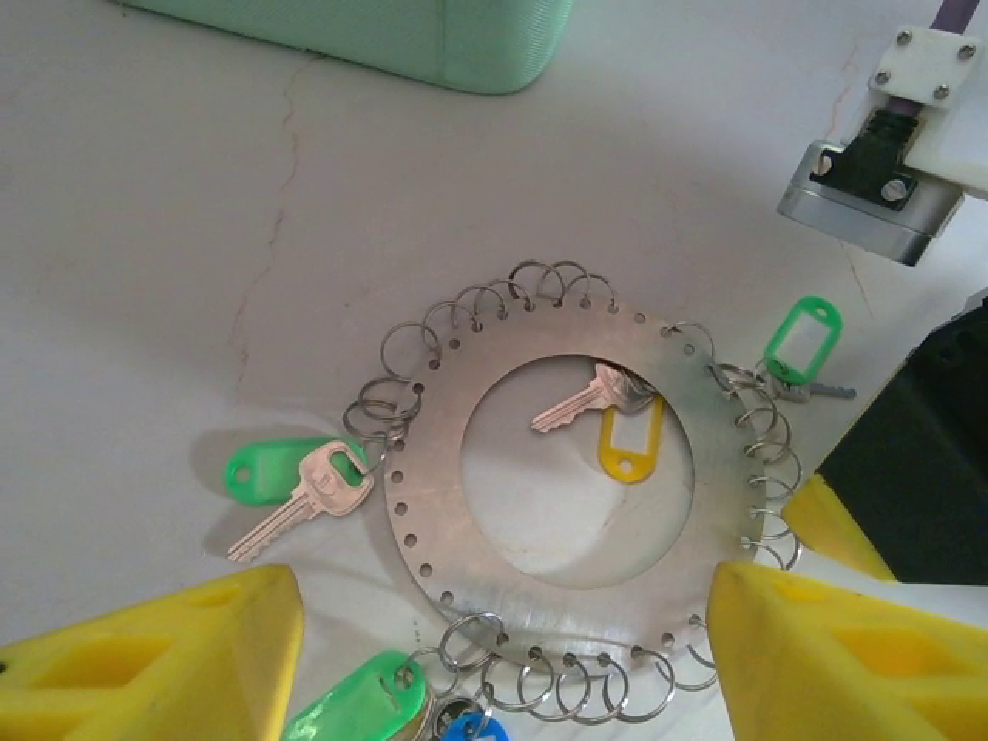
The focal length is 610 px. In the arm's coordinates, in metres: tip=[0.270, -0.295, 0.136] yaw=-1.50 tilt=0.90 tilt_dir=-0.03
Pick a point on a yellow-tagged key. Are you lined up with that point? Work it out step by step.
Yellow-tagged key: at (629, 466)
Spot straight below the gripper: (462, 628)
Error right in the image ≈ 0.062 m
Error up in the image ≈ 0.056 m
Image right, in the arm's axes = (cos(yaw), sin(yaw)) = (cos(-1.50), sin(-1.50)) = (0.071, -0.997)
Image up, in the arm's axes = (-sin(yaw), cos(yaw)) = (0.997, 0.071)
Move = error right * image right + error up * image up = 0.062 * (0.071, -0.997) + 0.056 * (0.997, 0.071) = (0.060, -0.058) m
Goal = tip + move = (0.270, -0.295) + (0.060, -0.058) = (0.330, -0.353) m
Length of the move = sqrt(0.060^2 + (-0.058)^2) = 0.083 m
Lined up (within 0.02 m)? 0.083 >= 0.02, so no
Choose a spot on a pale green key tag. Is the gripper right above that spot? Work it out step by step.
Pale green key tag: at (800, 346)
Spot straight below the gripper: (462, 628)
Error right in the image ≈ 0.142 m
Error up in the image ≈ 0.109 m
Image right, in the arm's axes = (cos(yaw), sin(yaw)) = (cos(-1.50), sin(-1.50)) = (0.071, -0.997)
Image up, in the arm's axes = (-sin(yaw), cos(yaw)) = (0.997, 0.071)
Move = error right * image right + error up * image up = 0.142 * (0.071, -0.997) + 0.109 * (0.997, 0.071) = (0.119, -0.134) m
Goal = tip + move = (0.270, -0.295) + (0.119, -0.134) = (0.389, -0.429) m
Length of the move = sqrt(0.119^2 + (-0.134)^2) = 0.179 m
Lined up (within 0.02 m)? 0.179 >= 0.02, so no
